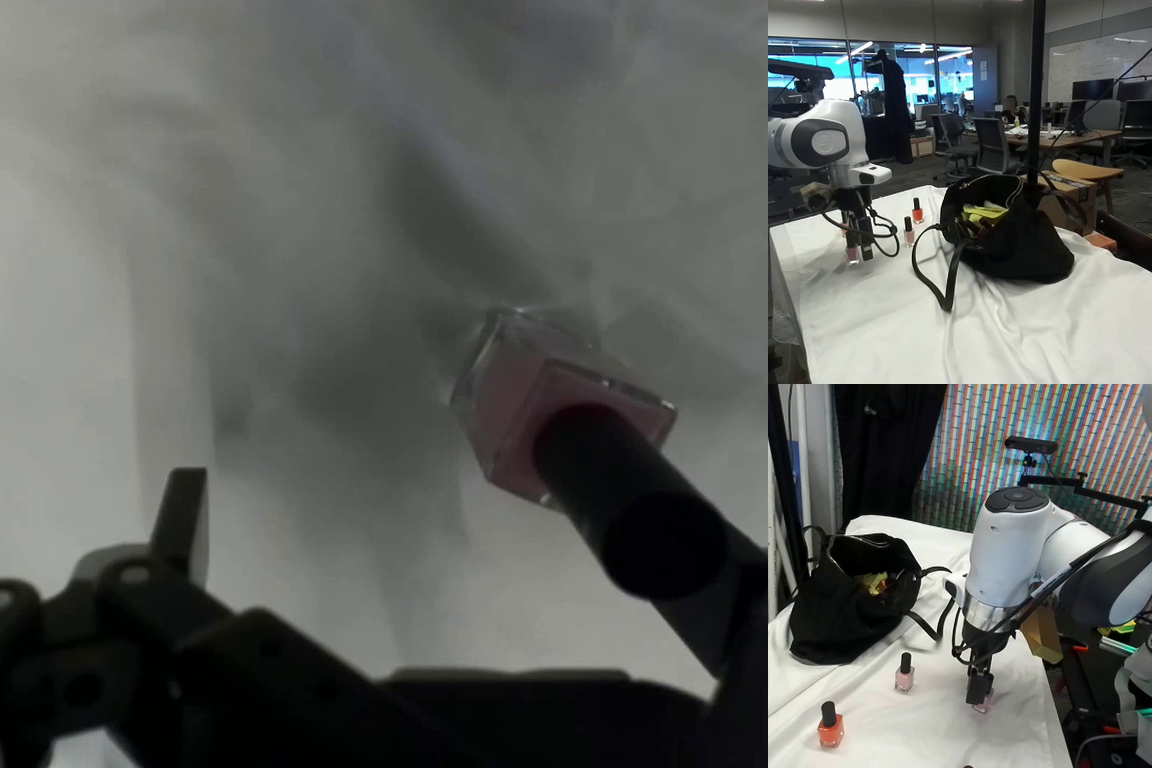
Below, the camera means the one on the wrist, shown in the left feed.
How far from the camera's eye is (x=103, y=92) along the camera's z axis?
0.16 metres

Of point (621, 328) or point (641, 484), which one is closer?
point (641, 484)

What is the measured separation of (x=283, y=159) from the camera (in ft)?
0.56

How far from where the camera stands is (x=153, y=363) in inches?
7.19

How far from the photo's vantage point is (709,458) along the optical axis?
0.20 m

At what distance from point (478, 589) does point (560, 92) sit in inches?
4.71

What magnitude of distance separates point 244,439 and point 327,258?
0.05 m

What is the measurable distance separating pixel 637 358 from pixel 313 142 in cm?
8.8

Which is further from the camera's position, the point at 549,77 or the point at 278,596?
the point at 278,596

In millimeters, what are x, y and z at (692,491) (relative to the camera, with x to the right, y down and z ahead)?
(46, 16, 126)

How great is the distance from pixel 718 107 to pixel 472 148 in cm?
5.0

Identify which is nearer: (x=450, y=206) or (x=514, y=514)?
(x=450, y=206)

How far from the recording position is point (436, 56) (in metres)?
0.17

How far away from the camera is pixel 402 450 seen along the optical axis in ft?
0.64

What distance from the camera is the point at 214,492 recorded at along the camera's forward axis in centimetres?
19.4

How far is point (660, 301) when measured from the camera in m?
0.19

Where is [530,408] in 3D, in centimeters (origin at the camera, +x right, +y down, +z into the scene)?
(2.6, 0.4, 15.0)

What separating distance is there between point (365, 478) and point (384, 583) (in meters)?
0.03

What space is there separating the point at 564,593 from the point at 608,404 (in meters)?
0.08

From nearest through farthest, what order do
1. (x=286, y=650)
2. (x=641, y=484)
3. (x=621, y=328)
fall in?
1. (x=286, y=650)
2. (x=641, y=484)
3. (x=621, y=328)

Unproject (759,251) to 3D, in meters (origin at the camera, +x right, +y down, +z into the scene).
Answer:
(0.080, -0.029, 0.184)

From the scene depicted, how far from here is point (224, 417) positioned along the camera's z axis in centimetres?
18.8

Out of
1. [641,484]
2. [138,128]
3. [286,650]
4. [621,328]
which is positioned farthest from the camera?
[621,328]
